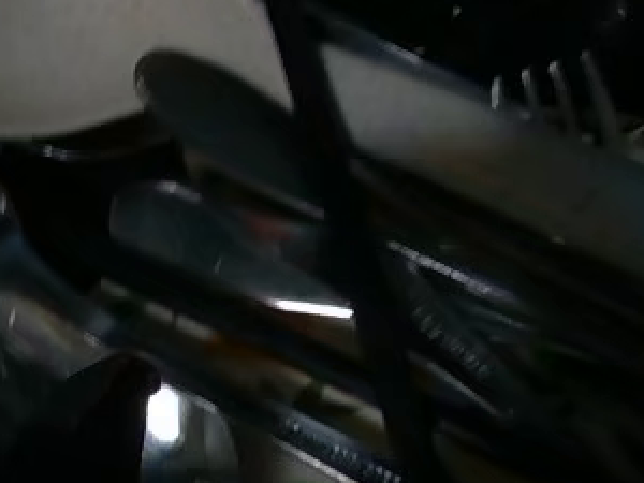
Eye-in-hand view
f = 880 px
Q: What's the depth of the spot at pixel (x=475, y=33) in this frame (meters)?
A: 0.184 metres.
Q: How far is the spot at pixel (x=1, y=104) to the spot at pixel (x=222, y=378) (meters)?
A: 0.065 metres.
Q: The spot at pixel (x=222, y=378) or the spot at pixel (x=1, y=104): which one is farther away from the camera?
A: The spot at pixel (x=1, y=104).
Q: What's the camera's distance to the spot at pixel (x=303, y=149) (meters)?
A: 0.132 metres.
